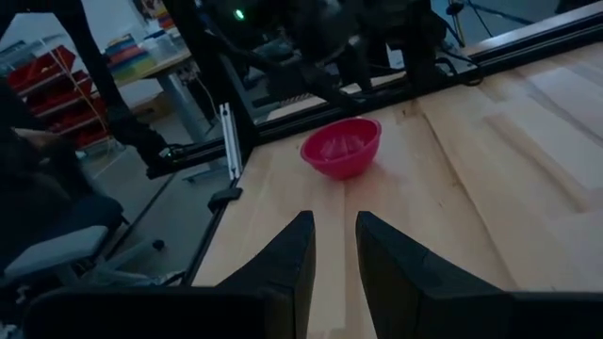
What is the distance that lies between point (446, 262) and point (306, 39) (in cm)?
34.2

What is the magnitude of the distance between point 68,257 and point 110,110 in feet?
1.305

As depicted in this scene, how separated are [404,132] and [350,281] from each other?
26.8 centimetres

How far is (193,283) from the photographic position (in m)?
0.372

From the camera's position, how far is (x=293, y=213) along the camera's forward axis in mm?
411

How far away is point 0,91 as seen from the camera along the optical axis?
45.09 inches

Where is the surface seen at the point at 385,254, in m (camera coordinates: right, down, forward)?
(0.021, 0.021, 0.076)

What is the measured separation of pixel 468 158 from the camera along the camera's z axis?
36.8cm

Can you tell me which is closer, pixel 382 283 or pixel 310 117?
pixel 382 283

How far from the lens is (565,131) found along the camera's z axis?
34.5cm

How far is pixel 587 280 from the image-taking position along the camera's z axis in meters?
0.218

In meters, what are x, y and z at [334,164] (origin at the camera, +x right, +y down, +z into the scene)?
(0.042, -0.009, 0.400)

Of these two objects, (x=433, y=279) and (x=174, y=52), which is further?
(x=174, y=52)

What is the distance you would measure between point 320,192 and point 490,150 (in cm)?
21.7

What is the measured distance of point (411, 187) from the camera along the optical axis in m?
0.365

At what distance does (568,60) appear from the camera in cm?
46.1

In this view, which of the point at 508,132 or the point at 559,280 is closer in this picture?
the point at 559,280

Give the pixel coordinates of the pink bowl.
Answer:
(341,146)
